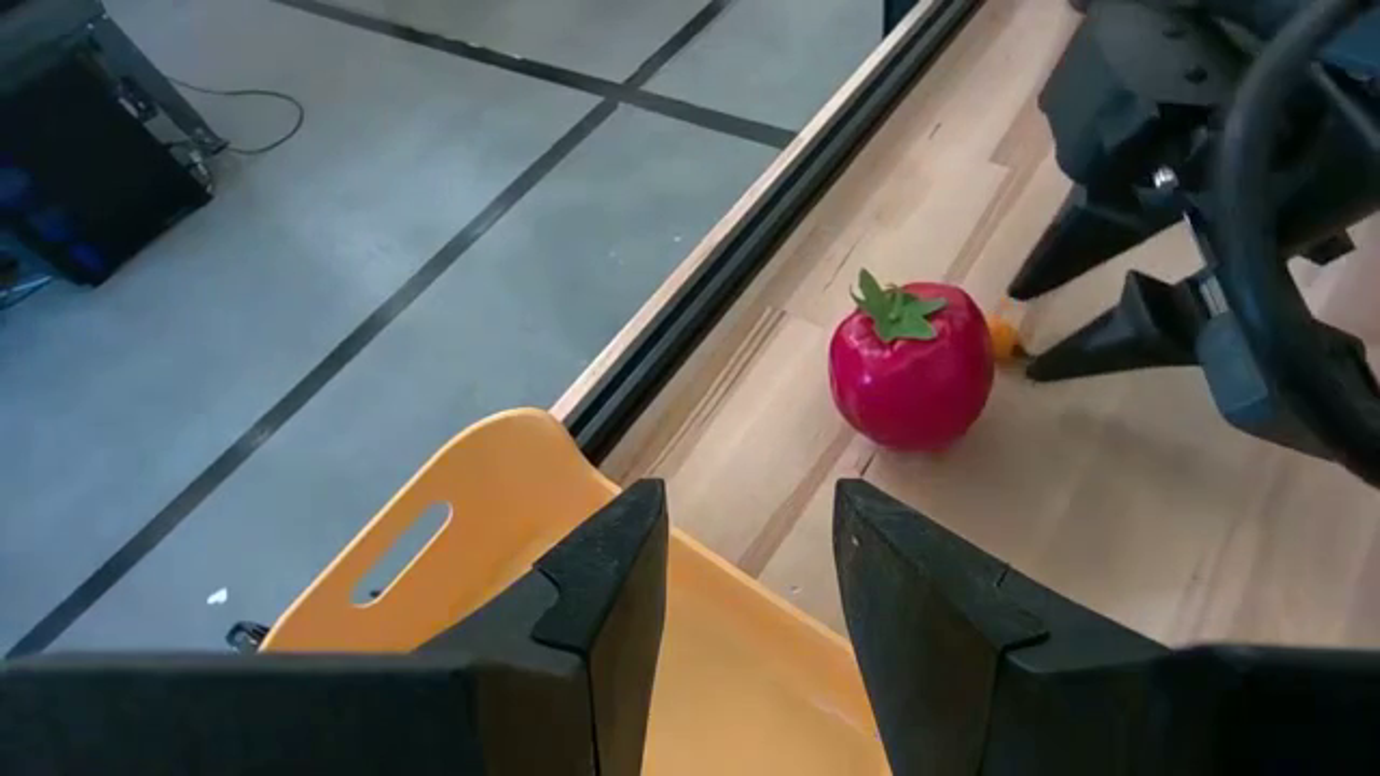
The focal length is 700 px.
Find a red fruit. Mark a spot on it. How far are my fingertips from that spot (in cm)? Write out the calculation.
Where the fingertips would meet: pixel (759, 516), depth ≈ 11.0 cm
Red fruit: pixel (913, 341), depth ≈ 26.2 cm
Forward = object depth - fingertip depth = 26.2 - 11.0 = 15.2 cm
Right of the fingertips ≈ 7.2 cm
Down from the fingertips ≈ -3.9 cm
Distance = sqrt(forward^2 + right^2 + down^2) = sqrt(15.2^2 + 7.2^2 + (-3.9)^2) = 17.3 cm
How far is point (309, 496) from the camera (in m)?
1.51
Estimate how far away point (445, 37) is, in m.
2.61
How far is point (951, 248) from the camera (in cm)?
36.4
